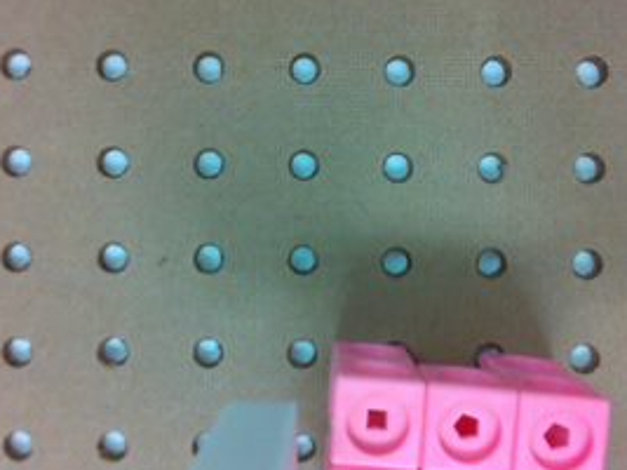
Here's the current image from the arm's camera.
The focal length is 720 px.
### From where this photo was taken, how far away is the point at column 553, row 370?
roughly 17.8 centimetres

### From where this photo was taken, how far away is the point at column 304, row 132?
roughly 19.1 centimetres

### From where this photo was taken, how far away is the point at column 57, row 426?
roughly 19.6 centimetres

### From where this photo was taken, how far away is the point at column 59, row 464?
roughly 19.6 centimetres

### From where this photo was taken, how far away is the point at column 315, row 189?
roughly 19.2 centimetres

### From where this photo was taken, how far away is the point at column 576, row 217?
roughly 19.0 centimetres

